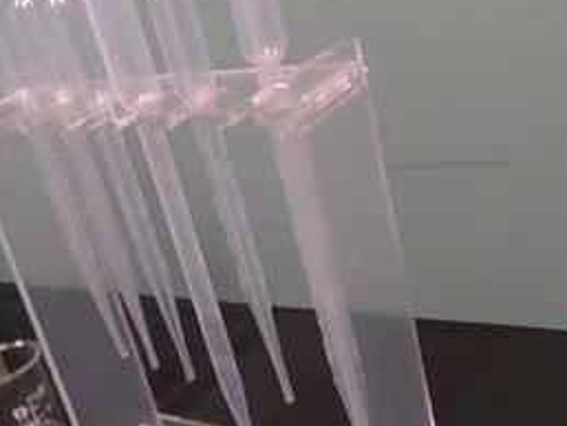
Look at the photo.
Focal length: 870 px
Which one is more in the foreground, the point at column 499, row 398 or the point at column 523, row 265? The point at column 499, row 398
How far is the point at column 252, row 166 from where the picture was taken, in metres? 0.711m
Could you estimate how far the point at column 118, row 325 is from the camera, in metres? 0.381m
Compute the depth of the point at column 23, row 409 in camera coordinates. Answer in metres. 0.420m
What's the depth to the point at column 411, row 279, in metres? 0.775m
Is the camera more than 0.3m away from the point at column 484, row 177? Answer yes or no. Yes
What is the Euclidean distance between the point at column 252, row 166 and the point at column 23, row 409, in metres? 0.335m
